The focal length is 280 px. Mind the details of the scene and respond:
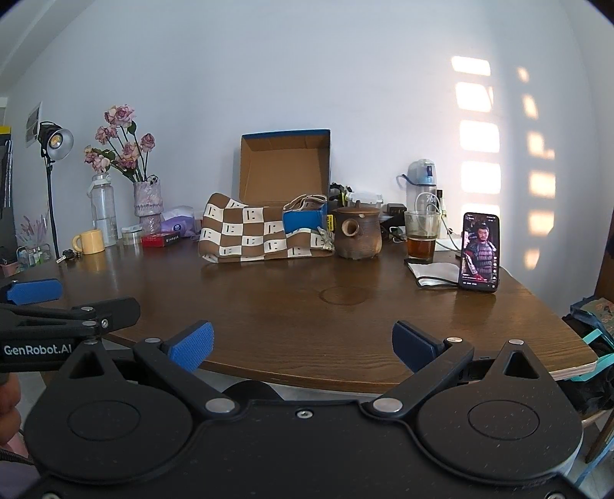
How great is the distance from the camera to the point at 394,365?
25.9 cm

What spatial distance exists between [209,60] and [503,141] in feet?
3.81

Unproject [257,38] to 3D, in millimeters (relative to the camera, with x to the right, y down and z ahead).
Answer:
(-172, -828, 861)

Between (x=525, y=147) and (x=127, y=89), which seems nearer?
(x=525, y=147)

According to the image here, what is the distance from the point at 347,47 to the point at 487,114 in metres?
0.54

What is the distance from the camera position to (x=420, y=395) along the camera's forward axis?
5.7cm

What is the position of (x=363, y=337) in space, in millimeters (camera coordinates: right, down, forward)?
(71, 98, 318)

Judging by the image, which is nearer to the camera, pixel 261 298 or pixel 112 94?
pixel 261 298

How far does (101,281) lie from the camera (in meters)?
0.54

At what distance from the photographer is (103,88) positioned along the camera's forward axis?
42.26 inches

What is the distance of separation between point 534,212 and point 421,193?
463 mm

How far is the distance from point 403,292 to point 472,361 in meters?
0.38

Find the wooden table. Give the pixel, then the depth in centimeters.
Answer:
(345, 326), 34.5 centimeters

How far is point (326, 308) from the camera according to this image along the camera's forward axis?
39.9 centimetres

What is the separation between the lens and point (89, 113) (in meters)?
1.13

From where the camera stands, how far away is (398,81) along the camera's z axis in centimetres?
79.7

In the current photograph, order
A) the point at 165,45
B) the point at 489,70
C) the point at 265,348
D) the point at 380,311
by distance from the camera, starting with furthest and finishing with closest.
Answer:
the point at 165,45, the point at 489,70, the point at 380,311, the point at 265,348

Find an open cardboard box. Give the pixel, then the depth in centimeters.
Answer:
[286,169], 96.9 centimeters

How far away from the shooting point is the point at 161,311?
399mm
